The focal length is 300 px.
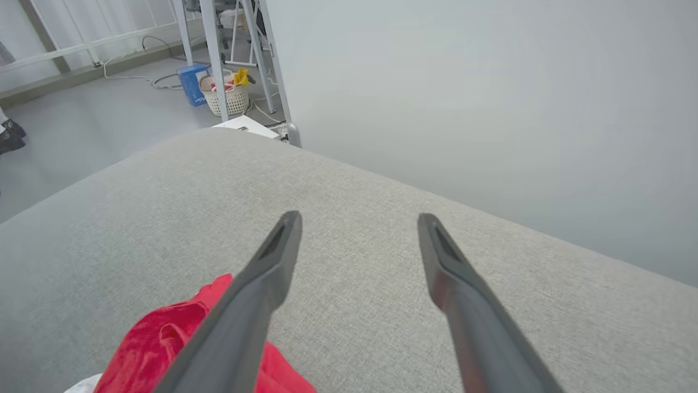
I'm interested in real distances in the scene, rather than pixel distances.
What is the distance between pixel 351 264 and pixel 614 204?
0.422m

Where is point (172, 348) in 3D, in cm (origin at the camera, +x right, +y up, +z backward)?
(-11.8, -10.1, -19.3)

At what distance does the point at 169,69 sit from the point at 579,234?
3143 millimetres

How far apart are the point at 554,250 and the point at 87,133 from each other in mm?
2302

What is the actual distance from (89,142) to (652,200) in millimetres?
2246

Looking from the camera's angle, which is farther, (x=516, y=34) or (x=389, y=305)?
(x=516, y=34)

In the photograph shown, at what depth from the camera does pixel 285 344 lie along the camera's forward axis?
24.5 centimetres

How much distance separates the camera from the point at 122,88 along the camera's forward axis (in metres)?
2.350

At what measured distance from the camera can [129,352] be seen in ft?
0.637

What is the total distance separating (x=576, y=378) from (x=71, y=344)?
43.6 centimetres

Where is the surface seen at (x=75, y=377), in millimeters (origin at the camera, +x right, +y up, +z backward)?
(-237, -157, -241)

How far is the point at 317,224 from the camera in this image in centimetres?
35.2

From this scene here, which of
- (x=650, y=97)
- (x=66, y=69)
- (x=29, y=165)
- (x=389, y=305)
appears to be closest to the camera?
(x=389, y=305)

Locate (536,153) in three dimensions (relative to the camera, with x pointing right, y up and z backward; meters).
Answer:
(0.300, 0.069, -0.465)

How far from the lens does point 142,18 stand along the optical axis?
2365mm

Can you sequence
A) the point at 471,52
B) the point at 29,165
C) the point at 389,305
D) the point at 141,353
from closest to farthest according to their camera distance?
the point at 141,353
the point at 389,305
the point at 471,52
the point at 29,165

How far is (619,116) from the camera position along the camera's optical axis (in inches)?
14.63

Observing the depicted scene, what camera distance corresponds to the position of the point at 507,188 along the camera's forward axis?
531 mm

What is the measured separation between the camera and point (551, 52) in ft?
1.253

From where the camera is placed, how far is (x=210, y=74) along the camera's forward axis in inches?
68.80

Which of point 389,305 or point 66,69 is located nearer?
point 389,305

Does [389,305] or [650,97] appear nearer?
[389,305]

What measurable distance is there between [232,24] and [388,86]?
2.645 metres
